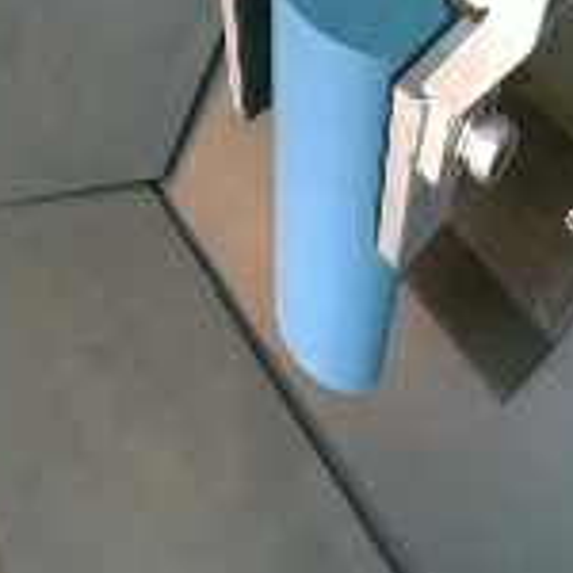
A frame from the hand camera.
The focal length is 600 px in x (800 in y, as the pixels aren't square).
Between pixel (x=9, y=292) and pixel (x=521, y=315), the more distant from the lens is pixel (x=9, y=292).
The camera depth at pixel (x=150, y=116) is 19 inches.
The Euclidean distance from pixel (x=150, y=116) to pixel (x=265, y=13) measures 14 inches.
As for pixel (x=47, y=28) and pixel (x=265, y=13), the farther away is pixel (x=47, y=28).
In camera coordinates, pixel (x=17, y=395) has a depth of 17 inches.
